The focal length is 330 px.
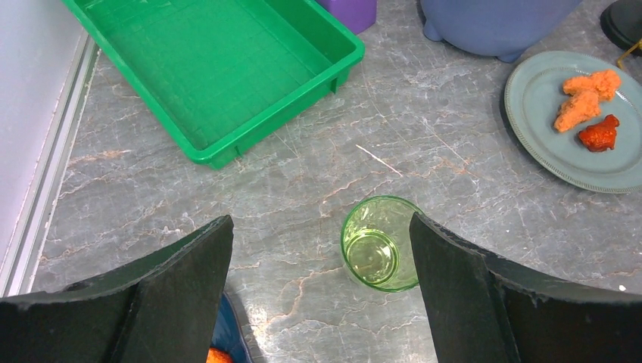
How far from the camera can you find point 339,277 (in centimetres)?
35.1

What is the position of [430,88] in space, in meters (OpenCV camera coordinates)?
(0.146, -0.130, 0.455)

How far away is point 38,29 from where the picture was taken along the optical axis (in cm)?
43.1

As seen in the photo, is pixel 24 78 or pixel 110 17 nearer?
pixel 24 78

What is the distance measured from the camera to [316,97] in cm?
42.1

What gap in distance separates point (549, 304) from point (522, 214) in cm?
38.8

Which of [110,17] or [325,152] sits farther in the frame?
[110,17]

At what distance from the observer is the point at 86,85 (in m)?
0.430

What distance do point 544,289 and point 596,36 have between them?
64.5cm

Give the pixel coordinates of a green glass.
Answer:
(378, 243)

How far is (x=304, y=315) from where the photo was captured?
0.335 meters

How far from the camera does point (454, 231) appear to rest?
14.89 inches

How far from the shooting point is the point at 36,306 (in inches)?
1.87

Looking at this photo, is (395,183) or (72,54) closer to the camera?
(395,183)

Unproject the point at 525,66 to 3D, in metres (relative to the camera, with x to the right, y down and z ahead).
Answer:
(0.281, -0.163, 0.455)

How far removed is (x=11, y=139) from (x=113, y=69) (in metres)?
0.144

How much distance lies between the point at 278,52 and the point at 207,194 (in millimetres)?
225

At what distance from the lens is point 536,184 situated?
0.409 metres
